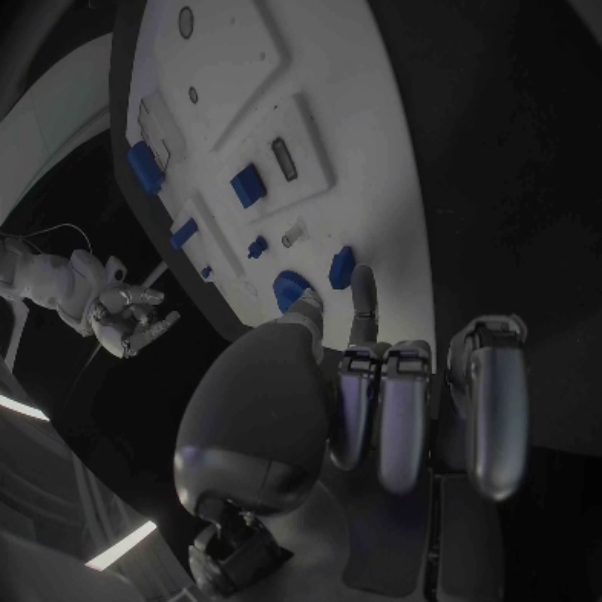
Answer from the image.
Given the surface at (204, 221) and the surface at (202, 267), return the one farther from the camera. The surface at (202, 267).
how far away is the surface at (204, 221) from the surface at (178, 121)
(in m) About 0.100 m.
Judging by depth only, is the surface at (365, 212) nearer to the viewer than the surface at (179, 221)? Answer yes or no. Yes.
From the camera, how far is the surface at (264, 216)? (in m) About 0.188 m.
